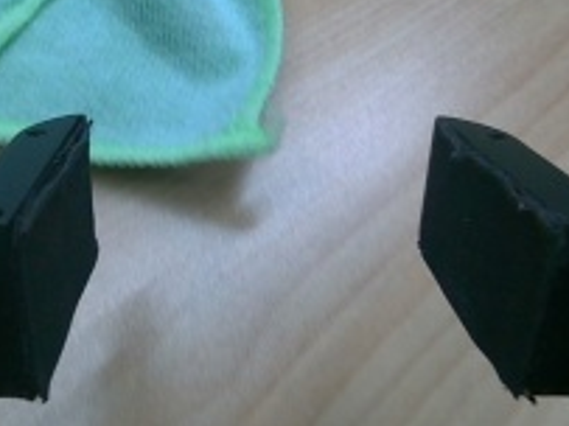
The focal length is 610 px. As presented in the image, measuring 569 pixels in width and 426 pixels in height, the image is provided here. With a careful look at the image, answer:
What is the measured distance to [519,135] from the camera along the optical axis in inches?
6.87

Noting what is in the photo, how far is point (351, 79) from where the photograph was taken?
0.572ft

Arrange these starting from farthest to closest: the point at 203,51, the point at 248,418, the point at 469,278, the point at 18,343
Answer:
the point at 203,51, the point at 248,418, the point at 469,278, the point at 18,343

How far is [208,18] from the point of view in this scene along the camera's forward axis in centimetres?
16.2

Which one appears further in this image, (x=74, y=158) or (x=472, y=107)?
(x=472, y=107)

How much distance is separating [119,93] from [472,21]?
0.109 metres

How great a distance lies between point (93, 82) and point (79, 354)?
71mm

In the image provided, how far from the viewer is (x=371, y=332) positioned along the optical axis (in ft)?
0.484

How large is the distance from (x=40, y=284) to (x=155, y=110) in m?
0.086

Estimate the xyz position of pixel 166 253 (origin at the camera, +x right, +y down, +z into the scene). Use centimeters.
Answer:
(-2.9, 1.0, 14.8)

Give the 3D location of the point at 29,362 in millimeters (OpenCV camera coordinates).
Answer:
(-33, 20, 78)

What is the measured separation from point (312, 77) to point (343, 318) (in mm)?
68

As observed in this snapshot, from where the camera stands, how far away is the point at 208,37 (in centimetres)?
16.2

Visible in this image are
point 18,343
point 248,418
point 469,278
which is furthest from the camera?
point 248,418

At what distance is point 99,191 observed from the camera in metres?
0.151

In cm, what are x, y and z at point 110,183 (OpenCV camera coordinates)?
(-4.5, -0.8, 15.3)

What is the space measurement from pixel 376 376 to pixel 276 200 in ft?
0.158

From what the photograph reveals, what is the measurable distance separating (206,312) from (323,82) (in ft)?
0.240

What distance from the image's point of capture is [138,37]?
0.163m

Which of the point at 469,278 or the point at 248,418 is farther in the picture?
the point at 248,418

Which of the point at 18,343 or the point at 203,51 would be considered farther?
the point at 203,51

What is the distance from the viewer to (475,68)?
182 mm

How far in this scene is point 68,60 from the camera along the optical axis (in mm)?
159
